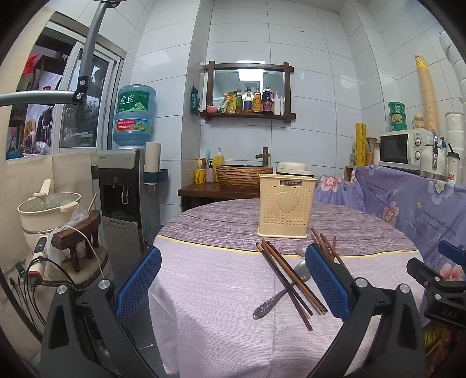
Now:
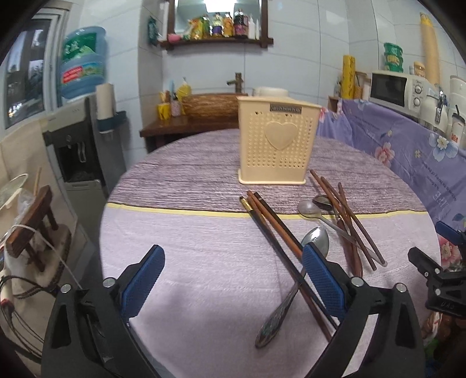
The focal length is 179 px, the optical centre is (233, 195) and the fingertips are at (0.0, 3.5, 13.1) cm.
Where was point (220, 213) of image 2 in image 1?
[241, 251]
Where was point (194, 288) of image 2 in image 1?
[219, 285]
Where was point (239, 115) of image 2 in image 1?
[260, 188]
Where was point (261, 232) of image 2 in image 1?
[267, 263]
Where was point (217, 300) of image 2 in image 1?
[233, 292]
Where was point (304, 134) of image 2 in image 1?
[304, 200]
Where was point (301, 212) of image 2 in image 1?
[298, 254]
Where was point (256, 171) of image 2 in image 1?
[270, 227]
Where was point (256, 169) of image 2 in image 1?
[270, 226]
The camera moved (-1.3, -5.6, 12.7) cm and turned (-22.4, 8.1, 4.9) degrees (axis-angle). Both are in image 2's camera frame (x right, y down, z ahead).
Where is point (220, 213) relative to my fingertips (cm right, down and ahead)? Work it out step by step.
Same point in image 1: (241, 251)
Lens distortion: too large to triangulate
Depth ≈ 26.1 cm
Right of the camera ≈ -1.9 cm
Down from the camera ≈ 2.8 cm
Offset = (right, down, depth) − fingertips = (-1.9, 2.8, 26.1) − (0.0, 3.5, 13.1) = (-1.9, -0.7, 13.0) cm
Would closing now pinch that exact spot? no
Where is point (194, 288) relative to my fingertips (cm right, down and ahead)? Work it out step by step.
Same point in image 1: (219, 285)
Lens distortion: noticeable, but triangulation still works here
Without the rotation = (219, 285) rotated by (22.4, -8.1, -4.9) degrees = (200, 211)
Shift in y = 211 − 288 = -77 px
Pixels from centre = 211 − 195 = 16 px
Depth = (focal length × move down − pixels from centre × move ahead) / shift = (179 × (-5.6) − 16 × 12.7) / (-77) = (-1002.4 − 203.2) / (-77) = -1205.6 / (-77) = 15.7 cm
Right of the camera ≈ -3.8 cm
Down from the camera ≈ 9.3 cm
Offset = (right, down, depth) − fingertips = (-3.8, 9.3, 15.7) − (0.0, 3.5, 13.1) = (-3.8, 5.8, 2.6) cm
Would closing now pinch that exact spot? no
